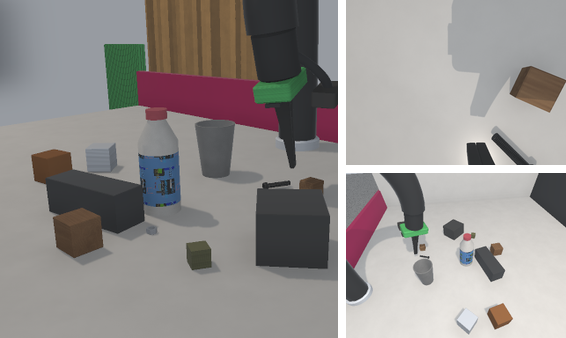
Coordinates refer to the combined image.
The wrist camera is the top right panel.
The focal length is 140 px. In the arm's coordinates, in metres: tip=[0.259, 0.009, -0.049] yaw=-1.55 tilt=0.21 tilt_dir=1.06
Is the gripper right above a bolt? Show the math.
Bolt: at (509, 150)
Where the gripper would land: (476, 131)
Error right in the picture ≈ 0.027 m
Error up in the picture ≈ -0.012 m
Picture right, in the arm's axes = (cos(yaw), sin(yaw)) = (cos(-1.55), sin(-1.55)) = (0.021, -1.000)
Picture up, in the arm's axes = (-sin(yaw), cos(yaw)) = (1.000, 0.021)
Move = error right × picture right + error up × picture up = 0.027 × (0.021, -1.000) + (-0.012) × (1.000, 0.021) = (-0.011, -0.027) m
Target = tip + move = (0.259, 0.009) + (-0.011, -0.027) = (0.248, -0.018) m
Distance to move = √((-0.011)² + (-0.027)²) = 0.029 m
Lined up (within 0.02 m)? 0.029 ≥ 0.02, so no
